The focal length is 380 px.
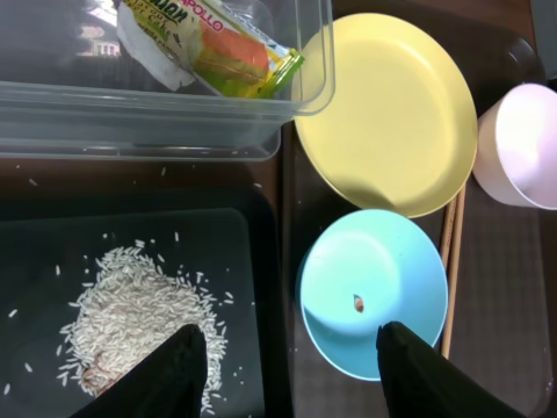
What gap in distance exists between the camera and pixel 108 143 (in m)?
0.27

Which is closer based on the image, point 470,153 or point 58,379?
point 58,379

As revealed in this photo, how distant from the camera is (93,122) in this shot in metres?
0.23

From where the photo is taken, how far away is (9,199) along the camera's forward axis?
0.754 ft

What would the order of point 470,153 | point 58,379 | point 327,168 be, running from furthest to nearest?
point 470,153, point 327,168, point 58,379

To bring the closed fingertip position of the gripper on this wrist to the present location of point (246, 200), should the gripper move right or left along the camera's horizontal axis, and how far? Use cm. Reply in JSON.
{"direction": "left", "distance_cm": 2.4}

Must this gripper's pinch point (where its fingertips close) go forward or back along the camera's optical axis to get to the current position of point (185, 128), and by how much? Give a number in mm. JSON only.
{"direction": "forward", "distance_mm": 151}

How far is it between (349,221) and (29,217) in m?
0.22

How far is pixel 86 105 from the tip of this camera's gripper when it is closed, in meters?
0.15

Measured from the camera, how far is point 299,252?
0.30 meters

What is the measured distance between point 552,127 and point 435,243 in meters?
0.17

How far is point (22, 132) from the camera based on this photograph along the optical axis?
243 mm

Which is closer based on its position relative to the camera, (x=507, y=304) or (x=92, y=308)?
(x=92, y=308)

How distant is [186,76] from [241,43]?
43mm

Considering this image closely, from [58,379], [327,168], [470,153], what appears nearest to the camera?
[58,379]

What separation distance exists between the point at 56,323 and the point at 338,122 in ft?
0.85

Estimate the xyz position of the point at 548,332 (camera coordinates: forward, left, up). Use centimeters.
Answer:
(36.7, -27.1, -12.4)

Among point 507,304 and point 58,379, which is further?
point 507,304

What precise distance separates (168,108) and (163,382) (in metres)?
0.15

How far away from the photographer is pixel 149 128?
0.792 feet

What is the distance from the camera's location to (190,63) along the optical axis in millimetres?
241

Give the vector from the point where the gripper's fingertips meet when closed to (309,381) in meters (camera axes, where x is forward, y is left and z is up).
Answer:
(0.195, -0.022, -0.099)

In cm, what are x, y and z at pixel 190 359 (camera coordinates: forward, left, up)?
(8.5, 2.0, -3.4)

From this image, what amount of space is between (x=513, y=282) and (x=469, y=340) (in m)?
0.08

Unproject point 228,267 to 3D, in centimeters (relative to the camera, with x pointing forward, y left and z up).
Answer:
(28.5, 3.8, -4.4)

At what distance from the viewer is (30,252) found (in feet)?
0.81

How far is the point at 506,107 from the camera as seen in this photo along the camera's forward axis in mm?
357
